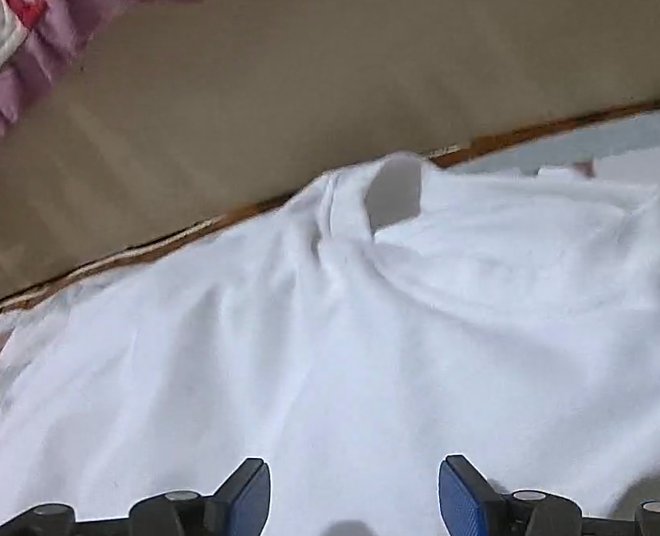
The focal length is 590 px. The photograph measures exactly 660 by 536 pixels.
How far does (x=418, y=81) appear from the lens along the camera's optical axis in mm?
366

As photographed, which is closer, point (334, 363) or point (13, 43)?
point (334, 363)

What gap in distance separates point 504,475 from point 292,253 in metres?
0.176

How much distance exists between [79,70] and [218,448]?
33.1cm

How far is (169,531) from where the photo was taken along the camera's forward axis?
3.20 inches

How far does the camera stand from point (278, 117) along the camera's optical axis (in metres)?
0.416

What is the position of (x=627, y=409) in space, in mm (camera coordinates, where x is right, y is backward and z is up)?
(87, -155, -40)

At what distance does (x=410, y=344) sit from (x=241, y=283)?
0.120 meters

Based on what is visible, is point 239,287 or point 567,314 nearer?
point 567,314

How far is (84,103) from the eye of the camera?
449 millimetres

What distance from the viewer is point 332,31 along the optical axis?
0.355 metres

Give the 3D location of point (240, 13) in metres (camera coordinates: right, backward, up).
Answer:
(-0.059, -0.360, 0.167)

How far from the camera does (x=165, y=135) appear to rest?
0.454 metres

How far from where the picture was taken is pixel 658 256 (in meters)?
0.186

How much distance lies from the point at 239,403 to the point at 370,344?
0.073m

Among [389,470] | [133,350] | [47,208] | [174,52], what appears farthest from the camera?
[47,208]

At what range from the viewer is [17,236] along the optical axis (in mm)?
614

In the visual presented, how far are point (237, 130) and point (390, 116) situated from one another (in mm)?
117

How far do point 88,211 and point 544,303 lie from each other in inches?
18.62

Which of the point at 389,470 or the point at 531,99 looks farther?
the point at 531,99

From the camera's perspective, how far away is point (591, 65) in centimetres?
32.1

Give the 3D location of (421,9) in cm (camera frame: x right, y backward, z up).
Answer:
(5.3, -32.8, 15.6)

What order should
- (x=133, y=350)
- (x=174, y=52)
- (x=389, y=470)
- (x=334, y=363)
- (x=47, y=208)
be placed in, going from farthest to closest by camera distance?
(x=47, y=208) > (x=174, y=52) > (x=133, y=350) > (x=334, y=363) > (x=389, y=470)
